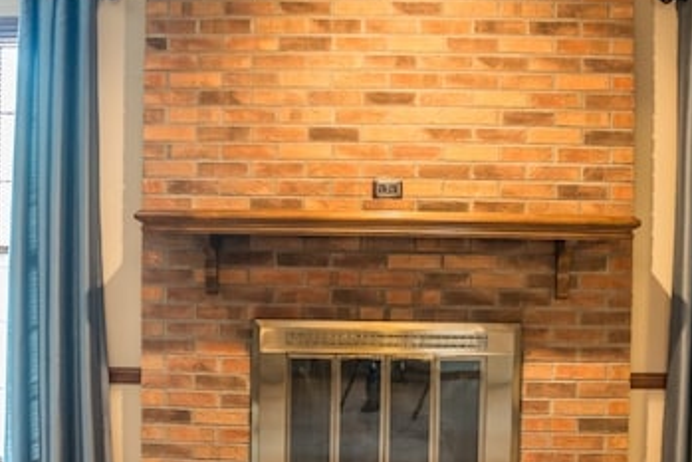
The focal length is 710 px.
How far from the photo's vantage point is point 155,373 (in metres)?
2.84

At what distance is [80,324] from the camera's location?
2.90 m

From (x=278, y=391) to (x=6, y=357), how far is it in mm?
1098

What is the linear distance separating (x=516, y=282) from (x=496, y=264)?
0.11 meters

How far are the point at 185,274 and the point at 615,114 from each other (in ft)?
5.90

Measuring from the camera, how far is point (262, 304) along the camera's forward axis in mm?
2827

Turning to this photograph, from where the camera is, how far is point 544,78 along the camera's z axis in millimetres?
2740

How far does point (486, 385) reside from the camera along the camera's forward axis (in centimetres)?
272

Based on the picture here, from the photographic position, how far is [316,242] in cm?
282

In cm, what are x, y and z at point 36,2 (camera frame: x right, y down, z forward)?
(-122, -90, 297)

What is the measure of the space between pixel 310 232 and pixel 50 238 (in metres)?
1.06

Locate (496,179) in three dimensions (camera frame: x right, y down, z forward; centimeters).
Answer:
(59, -20, 273)

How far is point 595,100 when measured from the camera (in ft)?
8.95

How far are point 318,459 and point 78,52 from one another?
6.15ft

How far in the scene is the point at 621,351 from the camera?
2715mm

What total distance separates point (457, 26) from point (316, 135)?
0.69 meters

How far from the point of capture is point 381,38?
2.79 metres

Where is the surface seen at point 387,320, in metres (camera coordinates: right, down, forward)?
(0.17, 0.35, 2.78)
